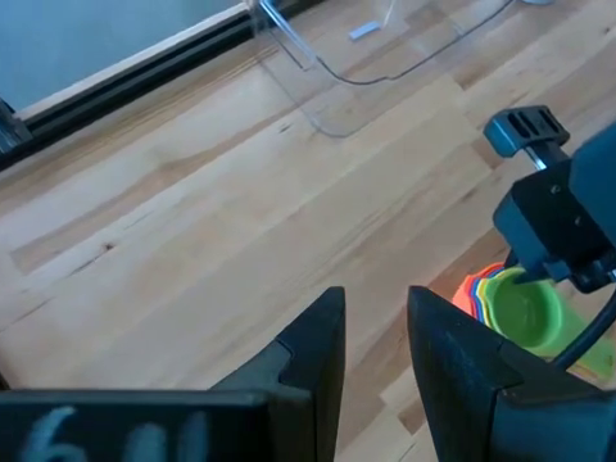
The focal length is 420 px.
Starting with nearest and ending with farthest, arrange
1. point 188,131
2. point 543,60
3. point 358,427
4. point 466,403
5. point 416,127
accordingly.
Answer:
point 466,403, point 358,427, point 188,131, point 416,127, point 543,60

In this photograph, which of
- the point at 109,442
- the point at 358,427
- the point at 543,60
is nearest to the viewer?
the point at 109,442

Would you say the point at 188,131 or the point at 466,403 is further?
the point at 188,131

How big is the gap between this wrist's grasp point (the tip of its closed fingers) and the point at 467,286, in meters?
0.259

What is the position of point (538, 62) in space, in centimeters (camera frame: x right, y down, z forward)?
(28.5, -20.9, 49.0)

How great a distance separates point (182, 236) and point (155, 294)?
0.055 metres

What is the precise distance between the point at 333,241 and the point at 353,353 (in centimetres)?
10.4

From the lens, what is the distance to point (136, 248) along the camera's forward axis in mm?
379

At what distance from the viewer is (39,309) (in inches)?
14.06

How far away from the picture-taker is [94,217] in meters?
0.383

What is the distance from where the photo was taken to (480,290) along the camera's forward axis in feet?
1.079

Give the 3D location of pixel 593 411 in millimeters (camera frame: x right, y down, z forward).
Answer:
(28, 18, 38)

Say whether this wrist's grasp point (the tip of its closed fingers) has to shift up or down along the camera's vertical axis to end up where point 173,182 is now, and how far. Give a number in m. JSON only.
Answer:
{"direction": "up", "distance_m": 0.065}

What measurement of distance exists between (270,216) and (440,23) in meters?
0.320

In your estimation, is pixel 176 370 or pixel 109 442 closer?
pixel 109 442

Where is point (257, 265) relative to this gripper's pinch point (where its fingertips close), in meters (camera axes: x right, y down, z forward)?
(-0.064, 0.011, 0.276)

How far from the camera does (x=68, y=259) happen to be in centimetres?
37.0

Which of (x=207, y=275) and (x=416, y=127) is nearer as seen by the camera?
(x=207, y=275)

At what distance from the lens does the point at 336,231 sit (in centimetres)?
40.1

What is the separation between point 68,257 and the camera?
371mm

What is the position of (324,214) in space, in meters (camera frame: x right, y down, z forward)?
(0.016, -0.015, 0.404)

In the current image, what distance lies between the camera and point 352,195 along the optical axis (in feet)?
1.356

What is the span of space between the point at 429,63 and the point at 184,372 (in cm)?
41.2

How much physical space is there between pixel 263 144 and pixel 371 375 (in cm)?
24.3

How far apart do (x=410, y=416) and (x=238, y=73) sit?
374 millimetres

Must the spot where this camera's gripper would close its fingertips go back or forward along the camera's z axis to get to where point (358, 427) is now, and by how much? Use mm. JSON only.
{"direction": "forward", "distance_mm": 242}

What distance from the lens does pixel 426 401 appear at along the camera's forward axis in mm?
89
